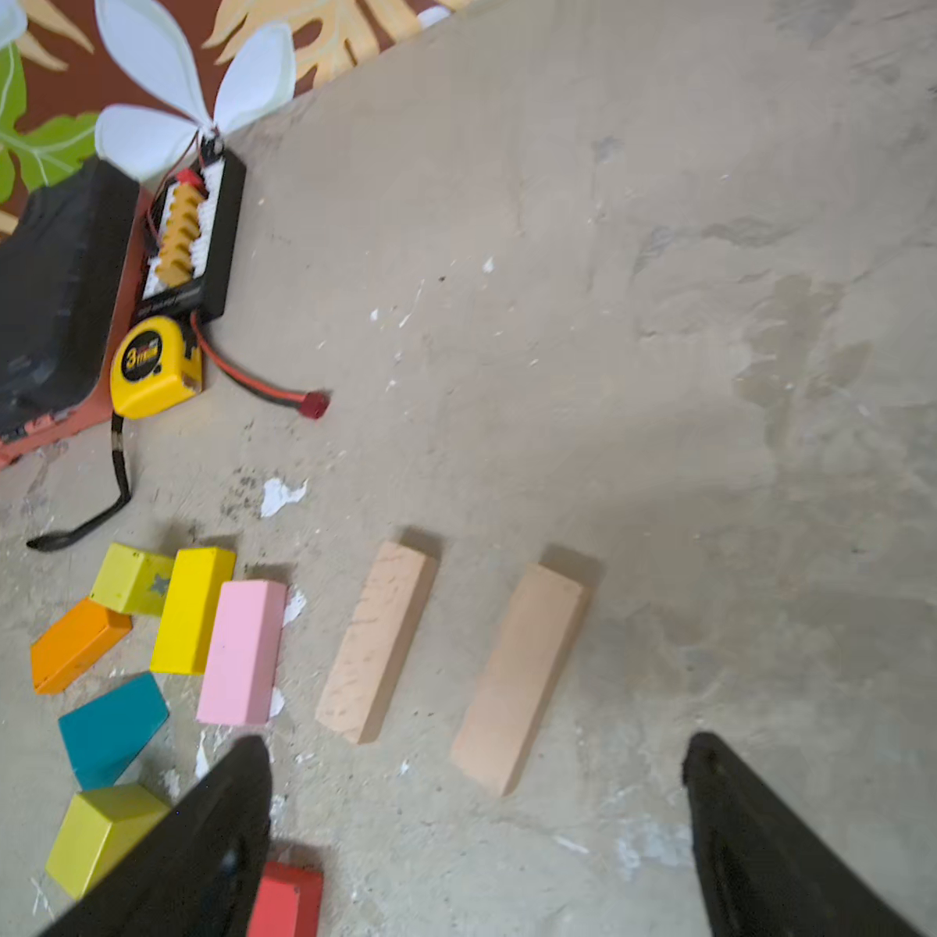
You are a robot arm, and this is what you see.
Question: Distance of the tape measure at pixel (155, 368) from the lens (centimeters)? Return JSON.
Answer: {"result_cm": 32.7}

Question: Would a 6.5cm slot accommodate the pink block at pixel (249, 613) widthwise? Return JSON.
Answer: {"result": true}

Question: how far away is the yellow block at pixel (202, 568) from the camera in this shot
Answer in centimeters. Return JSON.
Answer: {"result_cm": 27.4}

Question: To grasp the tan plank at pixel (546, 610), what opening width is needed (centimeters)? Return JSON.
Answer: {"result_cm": 2.6}

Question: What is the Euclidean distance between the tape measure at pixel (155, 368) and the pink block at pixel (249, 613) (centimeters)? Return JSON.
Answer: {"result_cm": 16.8}

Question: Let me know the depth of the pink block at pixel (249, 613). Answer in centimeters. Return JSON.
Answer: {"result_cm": 25.3}

